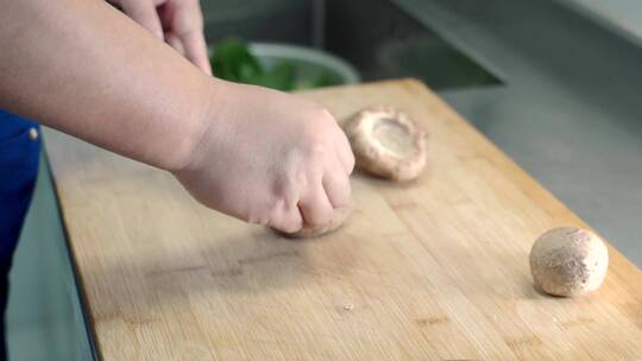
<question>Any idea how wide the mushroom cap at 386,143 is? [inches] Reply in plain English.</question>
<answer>The width of the mushroom cap at 386,143 is 2.0 inches.</answer>
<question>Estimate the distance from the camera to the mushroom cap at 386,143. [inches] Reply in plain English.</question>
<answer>The mushroom cap at 386,143 is at a depth of 31.8 inches.</answer>
